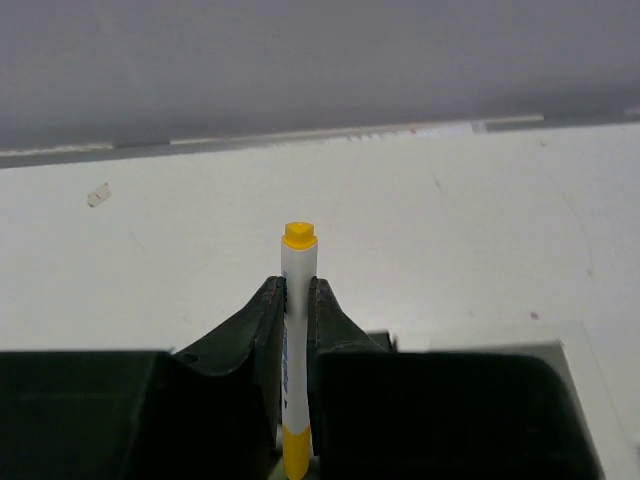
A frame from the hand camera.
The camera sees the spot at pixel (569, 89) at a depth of 17.6 in.
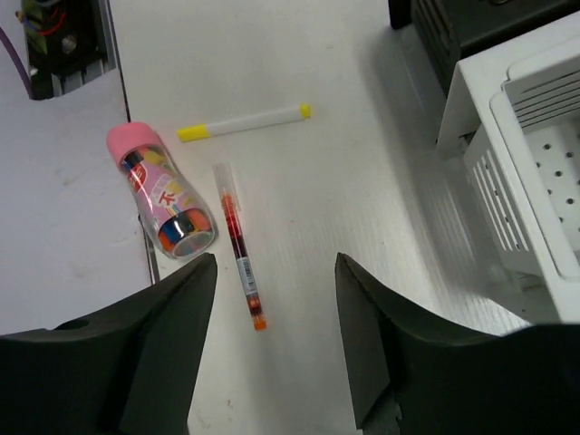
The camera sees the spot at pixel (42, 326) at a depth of 14.0 in.
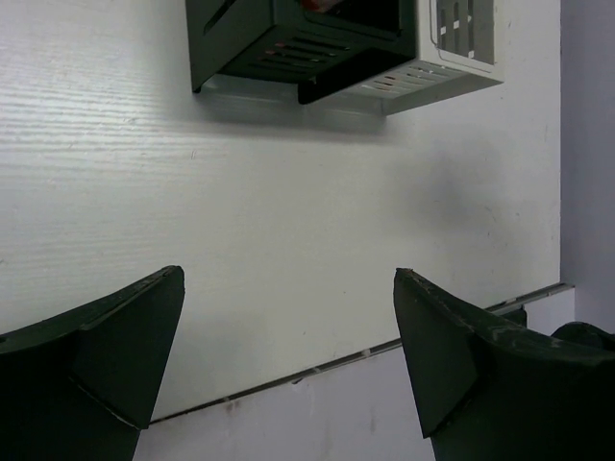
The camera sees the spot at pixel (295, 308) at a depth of 13.9 in.
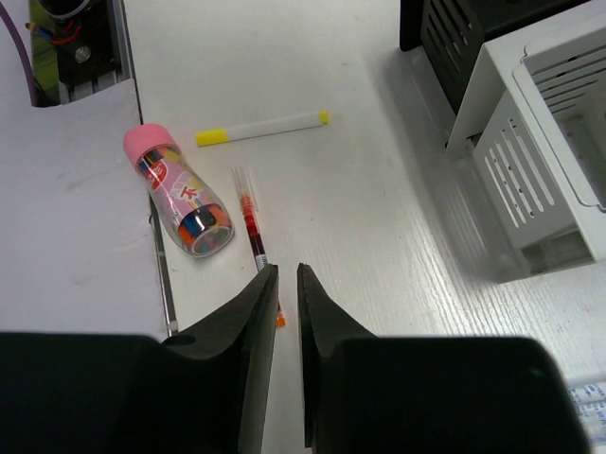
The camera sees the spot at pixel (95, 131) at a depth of 14.7 in.
